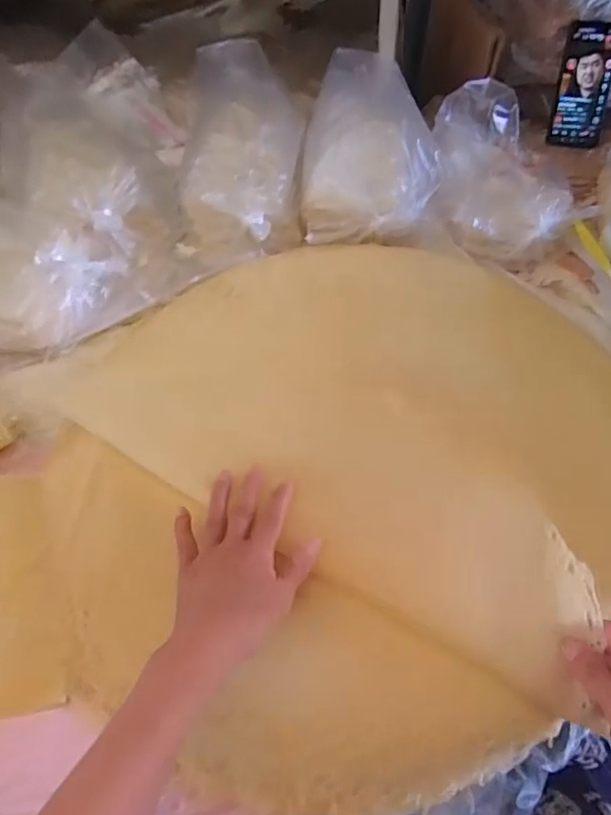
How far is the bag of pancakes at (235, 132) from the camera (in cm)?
70.5
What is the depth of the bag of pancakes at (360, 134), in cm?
71.3
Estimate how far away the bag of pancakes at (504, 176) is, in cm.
73.5
